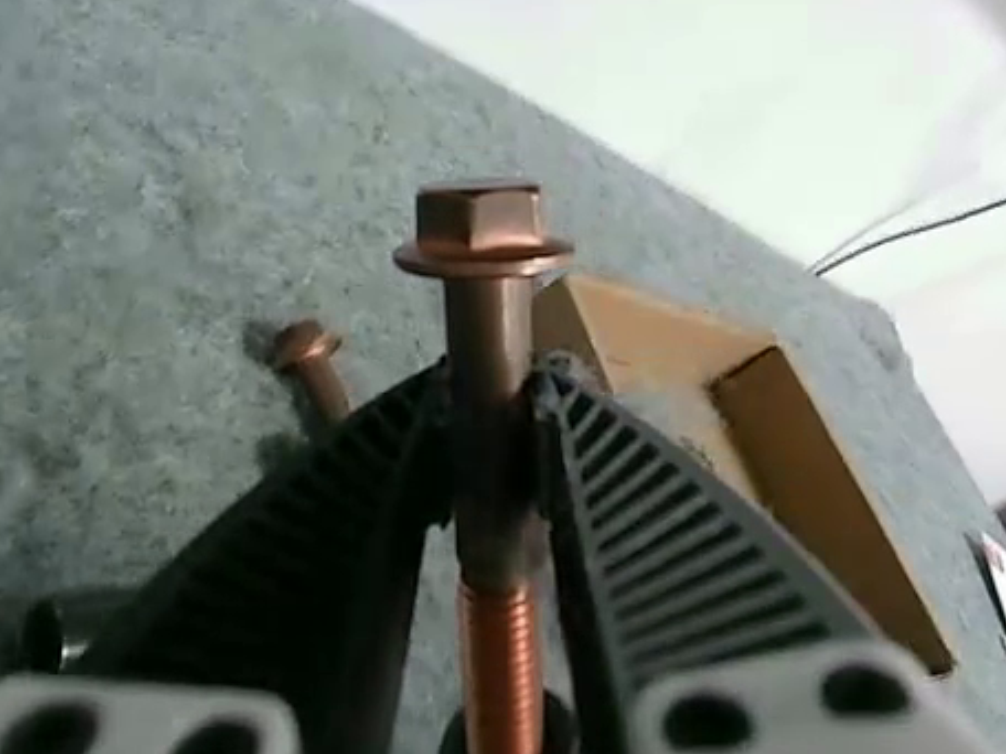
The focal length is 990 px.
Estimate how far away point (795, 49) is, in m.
0.567
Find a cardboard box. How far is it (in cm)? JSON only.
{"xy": [742, 415], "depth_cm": 45.2}
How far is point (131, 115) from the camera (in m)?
0.302
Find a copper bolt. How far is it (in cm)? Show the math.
Pixel: (307, 345)
Opposite edges: (285, 331), (345, 395)
Apparent size = sqrt((345 - 285)^2 + (395 - 331)^2) = 88 px
Physical size ≈ 2.4 cm
Depth = focal length * physical size / apparent size = 990 * 2.4 / 88 = 27.0 cm
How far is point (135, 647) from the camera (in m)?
0.079
